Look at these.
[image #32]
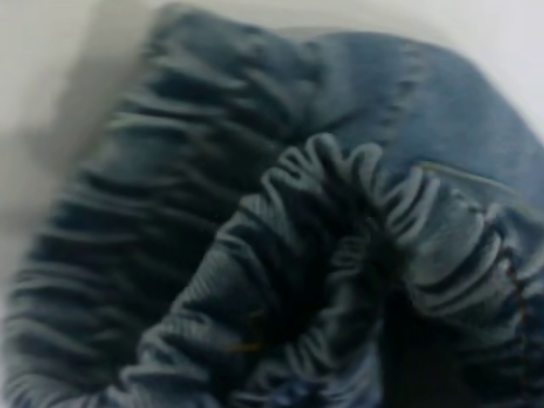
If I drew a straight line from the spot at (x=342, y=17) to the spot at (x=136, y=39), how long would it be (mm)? 115 mm
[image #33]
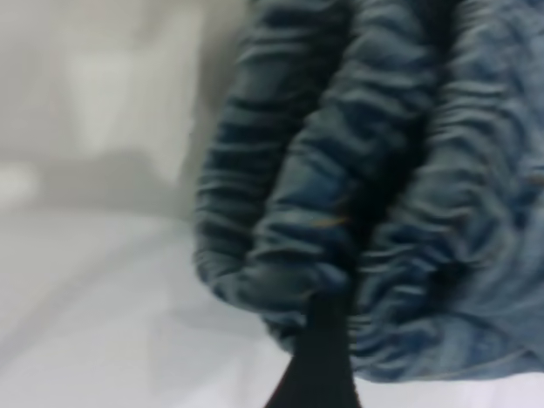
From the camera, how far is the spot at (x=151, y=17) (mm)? 218 mm
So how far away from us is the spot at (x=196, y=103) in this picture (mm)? 231 mm
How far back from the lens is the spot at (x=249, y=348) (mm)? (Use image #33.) 259 mm
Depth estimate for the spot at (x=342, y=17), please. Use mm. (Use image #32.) 272 mm
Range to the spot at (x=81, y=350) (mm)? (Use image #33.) 220 mm
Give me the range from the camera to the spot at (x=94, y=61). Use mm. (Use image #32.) 196 mm
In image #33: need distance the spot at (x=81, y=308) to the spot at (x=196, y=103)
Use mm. 98 mm
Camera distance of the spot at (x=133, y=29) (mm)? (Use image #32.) 203 mm
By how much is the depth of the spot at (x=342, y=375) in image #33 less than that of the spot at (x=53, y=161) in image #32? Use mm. 97 mm
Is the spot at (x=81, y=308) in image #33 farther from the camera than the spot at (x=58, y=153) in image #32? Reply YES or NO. YES
